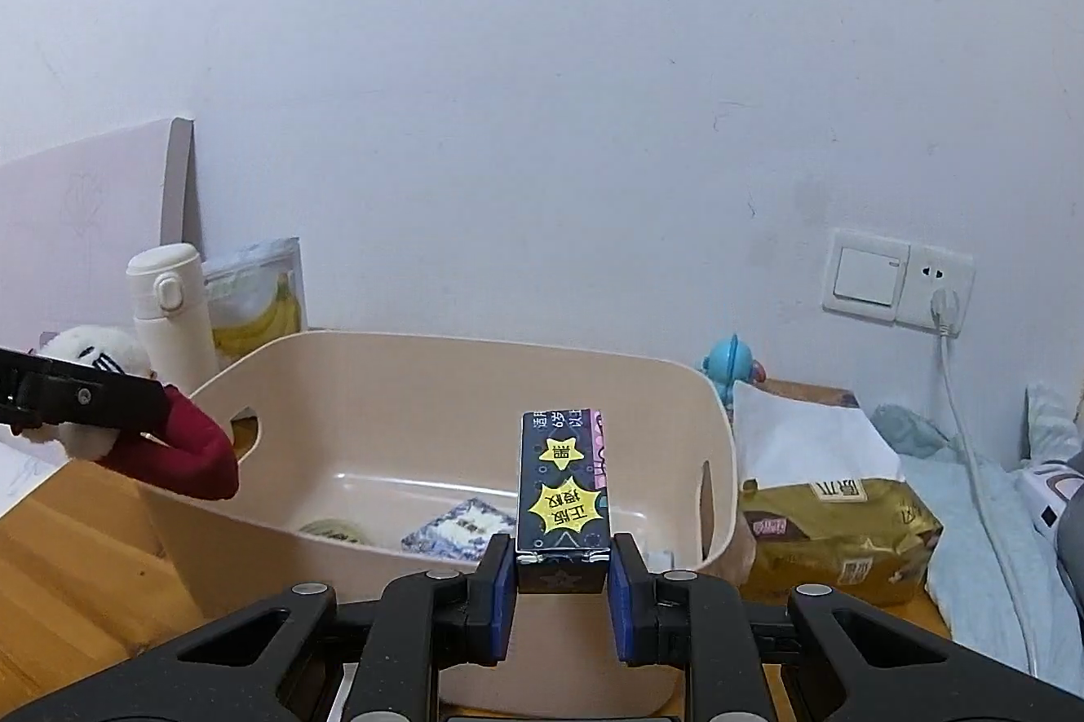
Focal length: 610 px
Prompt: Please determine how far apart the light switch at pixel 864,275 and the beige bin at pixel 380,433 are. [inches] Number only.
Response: 20

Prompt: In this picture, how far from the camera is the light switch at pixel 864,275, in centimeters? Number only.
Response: 58

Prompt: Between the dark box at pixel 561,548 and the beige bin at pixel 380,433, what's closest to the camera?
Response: dark box

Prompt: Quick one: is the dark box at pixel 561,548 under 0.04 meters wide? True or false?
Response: True.

